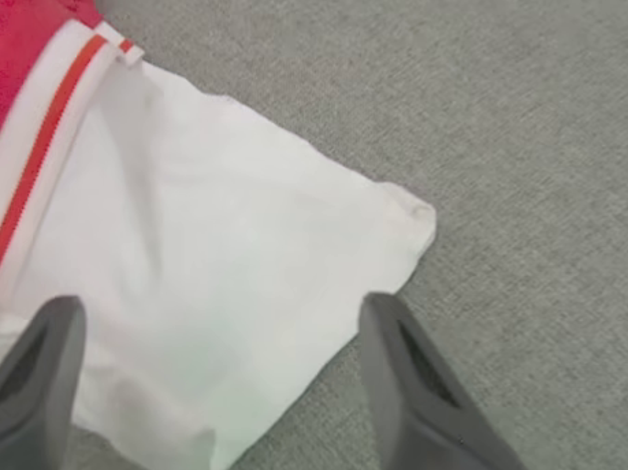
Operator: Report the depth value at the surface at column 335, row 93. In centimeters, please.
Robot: 23.0 centimeters or so.
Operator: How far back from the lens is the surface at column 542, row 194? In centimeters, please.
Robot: I'd say 21.0 centimeters.
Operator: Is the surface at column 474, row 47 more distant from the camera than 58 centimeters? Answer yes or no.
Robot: no
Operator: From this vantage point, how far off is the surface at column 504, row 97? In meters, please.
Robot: Its depth is about 0.234 meters.
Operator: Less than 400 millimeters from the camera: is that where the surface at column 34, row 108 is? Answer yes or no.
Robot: yes
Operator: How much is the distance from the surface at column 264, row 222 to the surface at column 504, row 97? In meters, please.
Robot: Approximately 0.096 meters.
